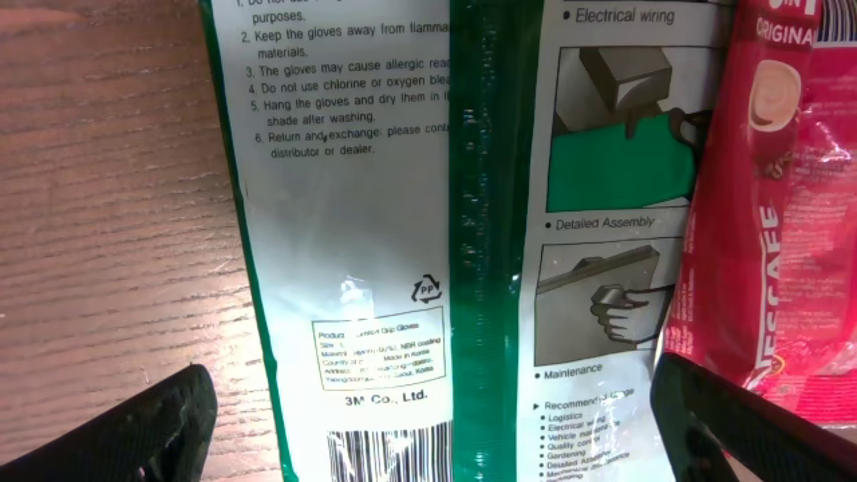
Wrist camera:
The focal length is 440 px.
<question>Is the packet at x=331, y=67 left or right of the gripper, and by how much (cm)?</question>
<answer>Left: 2.0cm</answer>
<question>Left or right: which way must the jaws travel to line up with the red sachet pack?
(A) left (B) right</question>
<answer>B</answer>
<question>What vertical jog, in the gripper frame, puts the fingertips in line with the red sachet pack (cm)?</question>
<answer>Up: 1.1cm</answer>
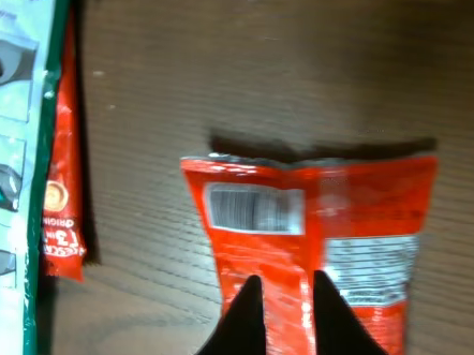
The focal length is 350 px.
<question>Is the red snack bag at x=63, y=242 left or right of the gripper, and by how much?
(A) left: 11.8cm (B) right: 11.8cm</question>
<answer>A</answer>
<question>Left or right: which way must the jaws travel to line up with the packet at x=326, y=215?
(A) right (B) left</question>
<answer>A</answer>
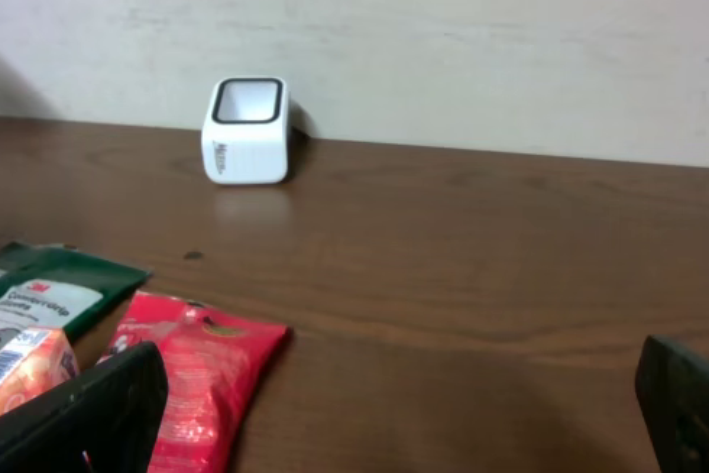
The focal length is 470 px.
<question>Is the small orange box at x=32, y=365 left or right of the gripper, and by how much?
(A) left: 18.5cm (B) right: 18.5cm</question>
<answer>A</answer>
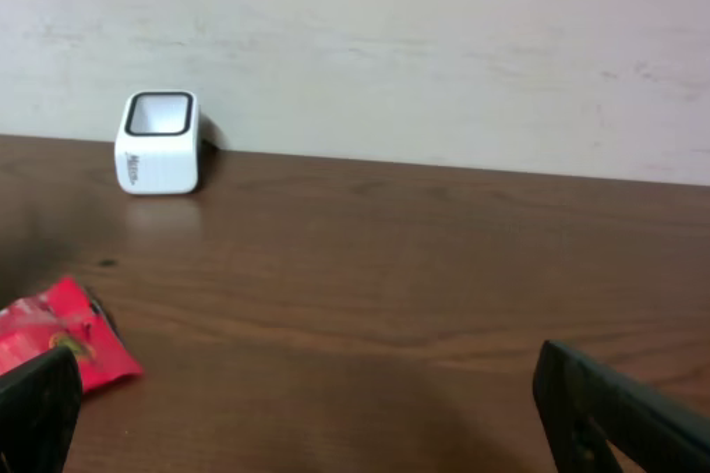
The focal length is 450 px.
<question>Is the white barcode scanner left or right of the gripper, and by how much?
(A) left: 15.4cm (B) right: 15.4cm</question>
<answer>A</answer>
